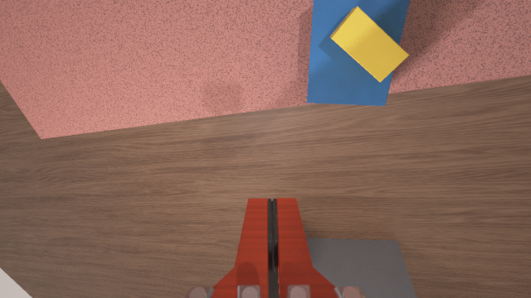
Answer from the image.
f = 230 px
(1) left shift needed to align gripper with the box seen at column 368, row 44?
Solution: No
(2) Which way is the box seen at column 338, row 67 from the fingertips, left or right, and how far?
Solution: 9.7 cm to the right
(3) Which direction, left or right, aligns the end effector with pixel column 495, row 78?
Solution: Right
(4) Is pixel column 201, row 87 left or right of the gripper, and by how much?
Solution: 13.5 cm to the left
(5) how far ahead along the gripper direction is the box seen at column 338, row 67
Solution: Roughly 25.7 cm
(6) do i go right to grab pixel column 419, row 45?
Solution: Yes
